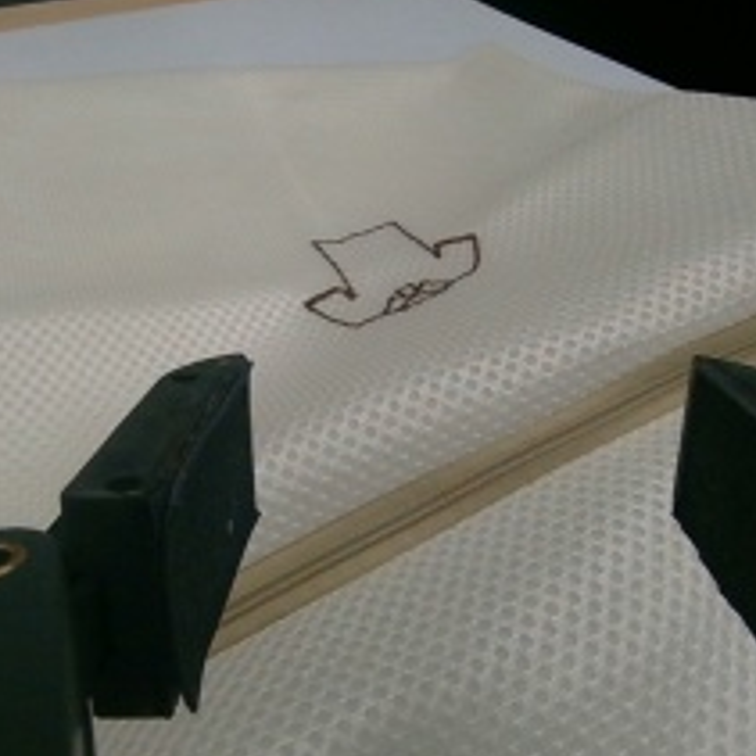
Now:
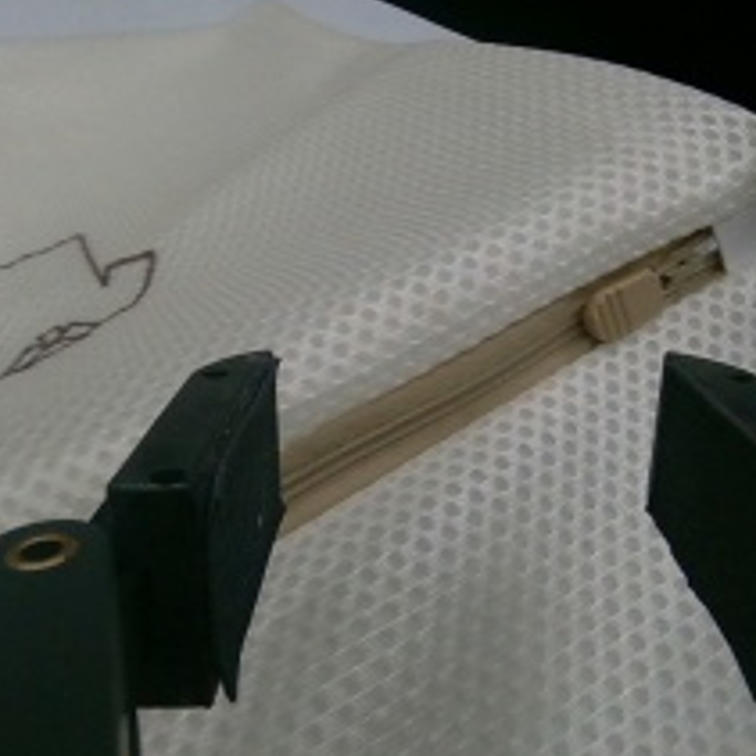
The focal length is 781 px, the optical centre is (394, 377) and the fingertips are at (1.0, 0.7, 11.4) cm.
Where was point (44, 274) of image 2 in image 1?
[378, 247]
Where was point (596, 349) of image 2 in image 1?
out of view
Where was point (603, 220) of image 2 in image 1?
out of view
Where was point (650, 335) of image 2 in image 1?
out of view
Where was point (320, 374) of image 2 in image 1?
[651, 324]
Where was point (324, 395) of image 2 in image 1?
[651, 340]
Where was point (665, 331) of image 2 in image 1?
out of view
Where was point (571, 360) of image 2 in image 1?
out of view
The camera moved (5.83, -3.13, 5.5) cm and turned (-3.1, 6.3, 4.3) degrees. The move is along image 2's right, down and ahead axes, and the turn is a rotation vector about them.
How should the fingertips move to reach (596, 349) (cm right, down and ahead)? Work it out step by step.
Match in image 1: out of view, so can't triangulate
Depth ≈ 15.8 cm
Right of the camera = (x - centre x) * depth / focal length = (596 - 394) * 15.8 / 781 = 4.1 cm
Down from the camera = (y - centre y) * depth / focal length = (349 - 377) * 15.8 / 781 = -0.6 cm
Offset = (right, down, depth) - fingertips = (4.1, -0.6, 15.8) - (1.0, 0.7, 11.4) = (3.1, -1.3, 4.4) cm
Between the fingers? no
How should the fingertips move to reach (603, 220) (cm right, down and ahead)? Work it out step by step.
Match in image 1: out of view, so can't triangulate
Depth ≈ 14.9 cm
Right of the camera = (x - centre x) * depth / focal length = (603 - 394) * 14.9 / 781 = 4.0 cm
Down from the camera = (y - centre y) * depth / focal length = (220 - 377) * 14.9 / 781 = -3.0 cm
Offset = (right, down, depth) - fingertips = (4.0, -3.0, 14.9) - (1.0, 0.7, 11.4) = (3.0, -3.7, 3.5) cm
Between the fingers? no
